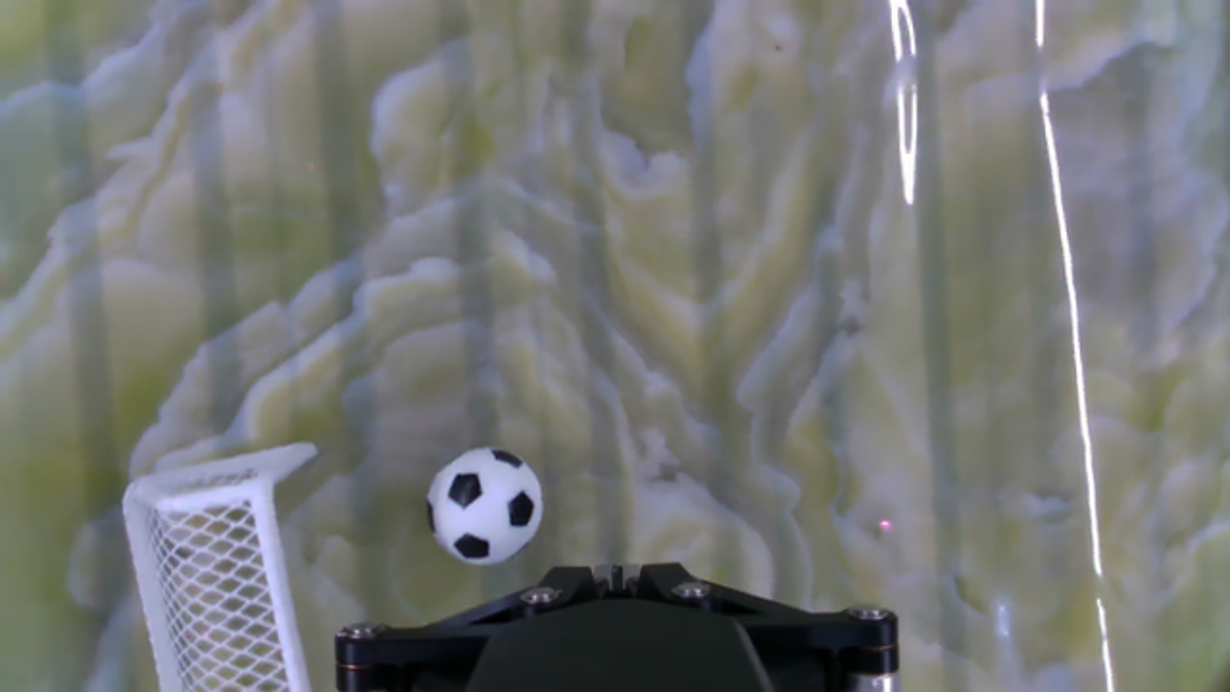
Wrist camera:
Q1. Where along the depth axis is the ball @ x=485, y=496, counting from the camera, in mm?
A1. Approximately 258 millimeters.

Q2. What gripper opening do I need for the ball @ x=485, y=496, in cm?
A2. Approximately 3.4 centimeters.

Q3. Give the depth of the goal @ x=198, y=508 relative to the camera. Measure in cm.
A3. Depth: 22.4 centimeters.

